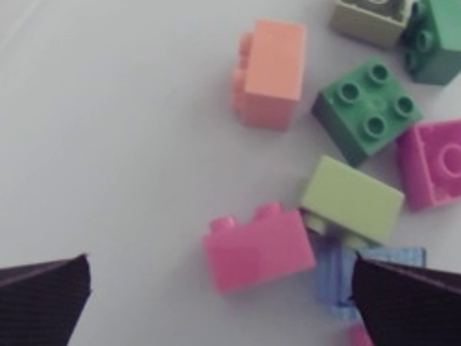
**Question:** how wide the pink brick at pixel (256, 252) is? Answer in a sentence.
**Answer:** It's about 0.7 in across.

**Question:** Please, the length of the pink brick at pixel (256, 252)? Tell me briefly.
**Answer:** 1.2 in end to end.

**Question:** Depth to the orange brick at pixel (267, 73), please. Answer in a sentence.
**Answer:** The depth is 5.6 in.

